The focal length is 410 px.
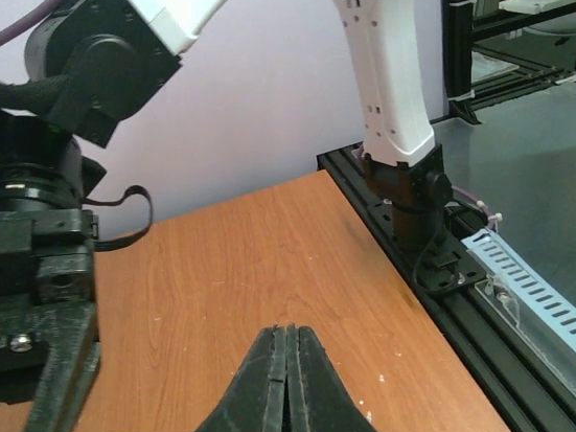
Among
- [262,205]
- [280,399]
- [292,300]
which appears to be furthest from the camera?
[262,205]

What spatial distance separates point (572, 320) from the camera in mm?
414

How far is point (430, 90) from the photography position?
78.4 centimetres

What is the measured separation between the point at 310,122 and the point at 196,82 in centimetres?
22.2

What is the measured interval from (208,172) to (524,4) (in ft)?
3.733

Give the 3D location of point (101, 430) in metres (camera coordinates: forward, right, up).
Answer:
(0.429, -0.196, -0.226)

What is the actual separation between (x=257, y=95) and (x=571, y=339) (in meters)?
0.559

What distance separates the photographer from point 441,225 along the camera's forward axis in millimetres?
510

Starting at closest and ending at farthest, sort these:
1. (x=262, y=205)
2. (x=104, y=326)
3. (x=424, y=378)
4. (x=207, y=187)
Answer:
(x=424, y=378), (x=104, y=326), (x=262, y=205), (x=207, y=187)

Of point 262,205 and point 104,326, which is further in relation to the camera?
point 262,205

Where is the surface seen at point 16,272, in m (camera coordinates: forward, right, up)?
(0.150, -0.101, -0.021)

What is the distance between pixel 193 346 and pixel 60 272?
0.370m

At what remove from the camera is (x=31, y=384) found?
3.02 inches

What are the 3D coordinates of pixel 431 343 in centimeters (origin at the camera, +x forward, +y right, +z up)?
(43.1, 14.9, -13.3)

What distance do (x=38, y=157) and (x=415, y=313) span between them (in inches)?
15.74

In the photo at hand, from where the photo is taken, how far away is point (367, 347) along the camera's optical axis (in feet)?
1.449

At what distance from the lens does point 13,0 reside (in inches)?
21.85

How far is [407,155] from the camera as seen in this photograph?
1.395 ft

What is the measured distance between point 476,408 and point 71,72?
40.5 cm

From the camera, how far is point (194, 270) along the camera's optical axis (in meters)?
0.609

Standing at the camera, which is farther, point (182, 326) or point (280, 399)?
point (182, 326)

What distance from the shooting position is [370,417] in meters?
0.383

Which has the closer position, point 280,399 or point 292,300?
point 280,399
